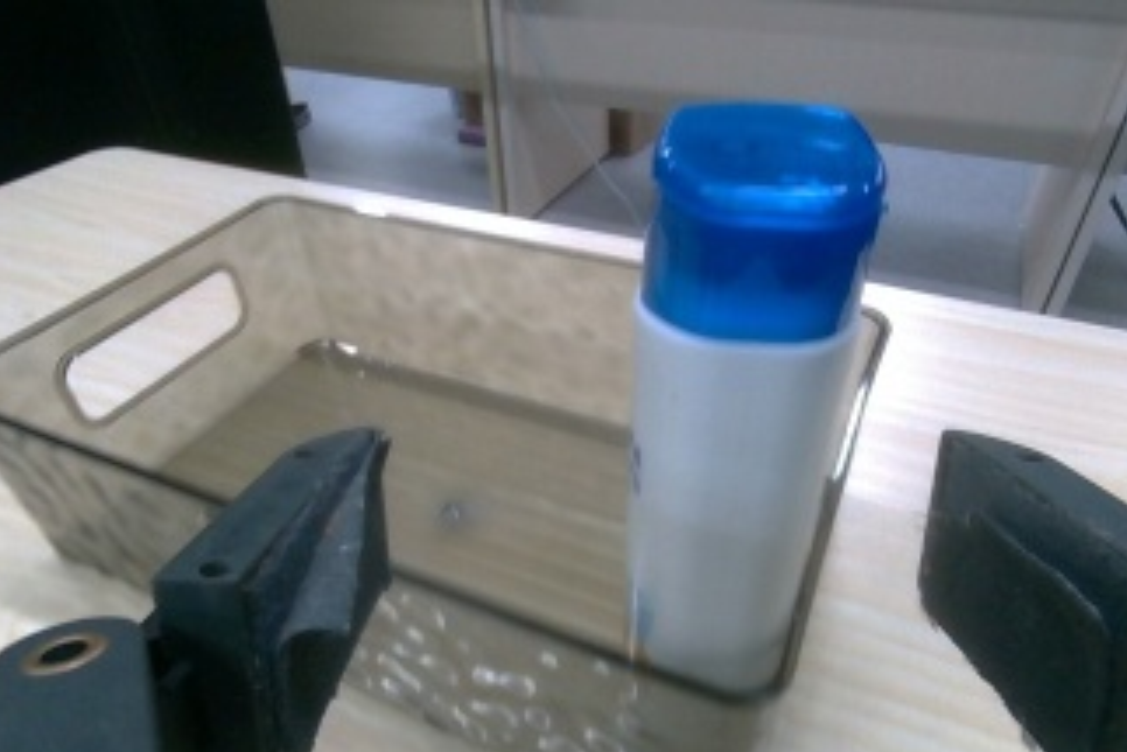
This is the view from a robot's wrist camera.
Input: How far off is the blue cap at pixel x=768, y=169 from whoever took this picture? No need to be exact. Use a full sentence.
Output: Seen from the camera, the blue cap at pixel x=768, y=169 lies at a depth of 0.10 metres.
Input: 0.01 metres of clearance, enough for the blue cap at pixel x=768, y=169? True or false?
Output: false
